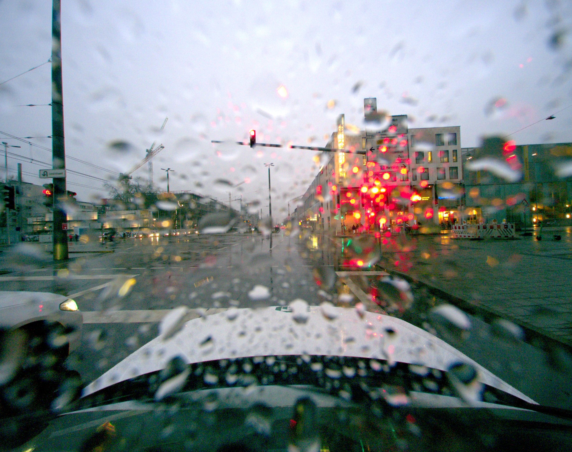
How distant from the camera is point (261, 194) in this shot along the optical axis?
130 ft

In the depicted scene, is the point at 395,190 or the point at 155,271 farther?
the point at 395,190

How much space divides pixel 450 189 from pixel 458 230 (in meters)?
38.5

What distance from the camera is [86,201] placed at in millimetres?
10809

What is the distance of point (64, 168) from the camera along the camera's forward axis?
395 inches

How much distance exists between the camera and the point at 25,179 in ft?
31.4

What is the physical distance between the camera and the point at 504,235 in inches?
576

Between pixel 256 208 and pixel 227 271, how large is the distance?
3289cm

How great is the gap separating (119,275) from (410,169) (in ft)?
41.0

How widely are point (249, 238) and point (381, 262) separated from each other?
109ft

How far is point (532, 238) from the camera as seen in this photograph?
566 inches

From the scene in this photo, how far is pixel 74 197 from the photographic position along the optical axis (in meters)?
10.5

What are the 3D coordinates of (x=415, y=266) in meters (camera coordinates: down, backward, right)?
(1.37, -7.08, 4.15)

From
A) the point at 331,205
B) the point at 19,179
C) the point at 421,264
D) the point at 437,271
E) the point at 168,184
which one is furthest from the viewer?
the point at 331,205

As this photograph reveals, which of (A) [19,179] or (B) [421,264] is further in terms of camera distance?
(A) [19,179]

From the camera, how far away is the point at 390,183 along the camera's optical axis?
147 ft

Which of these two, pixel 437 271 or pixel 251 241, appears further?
pixel 251 241

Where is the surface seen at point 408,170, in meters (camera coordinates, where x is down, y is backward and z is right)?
(-2.59, -10.39, 5.76)

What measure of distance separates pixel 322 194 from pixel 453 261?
173ft

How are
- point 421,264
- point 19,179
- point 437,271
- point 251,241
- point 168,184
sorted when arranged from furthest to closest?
point 168,184, point 251,241, point 19,179, point 421,264, point 437,271

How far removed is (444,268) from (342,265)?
3.09m

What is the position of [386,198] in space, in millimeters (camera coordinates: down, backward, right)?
(-5363, -44717, 20135)

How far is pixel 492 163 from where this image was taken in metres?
48.1
